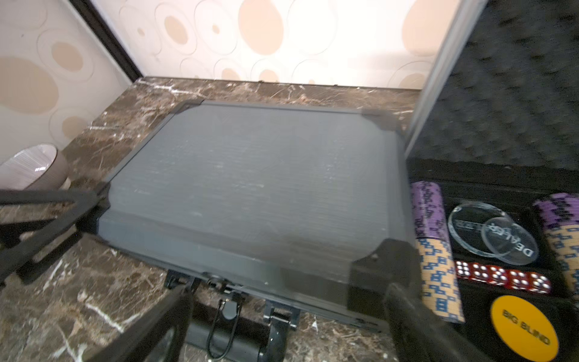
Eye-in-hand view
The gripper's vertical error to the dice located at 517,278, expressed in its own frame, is 0.089m down.
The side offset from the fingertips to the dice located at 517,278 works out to 0.235m to the right.
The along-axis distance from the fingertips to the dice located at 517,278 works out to 0.082m.
